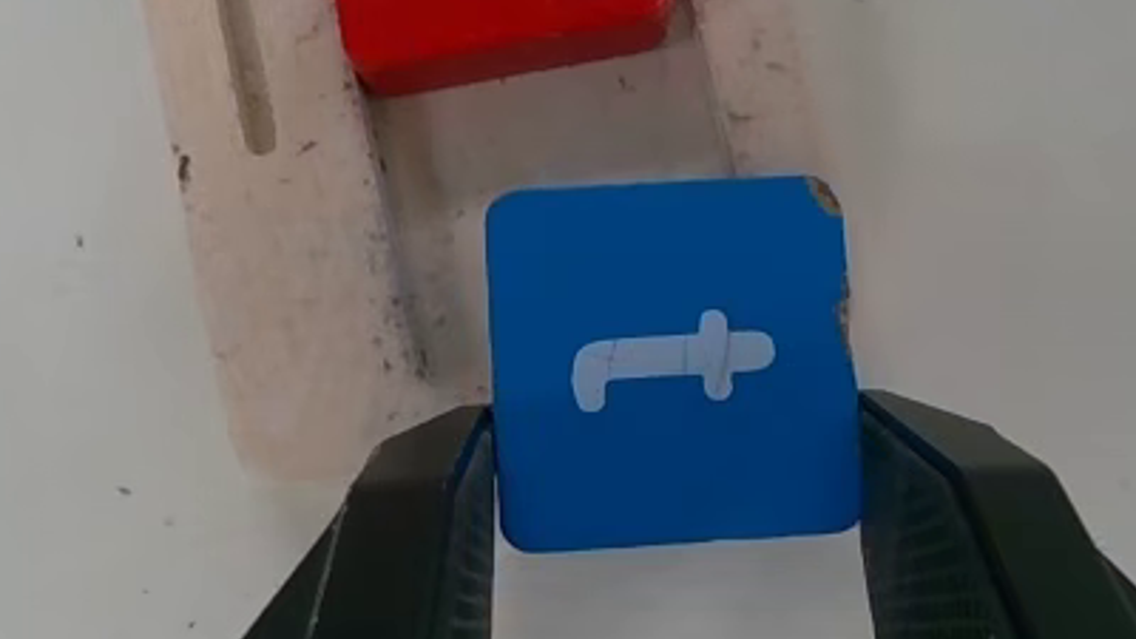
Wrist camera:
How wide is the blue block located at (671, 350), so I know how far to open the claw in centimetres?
3.0 cm
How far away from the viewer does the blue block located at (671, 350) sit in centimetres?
9.6 cm
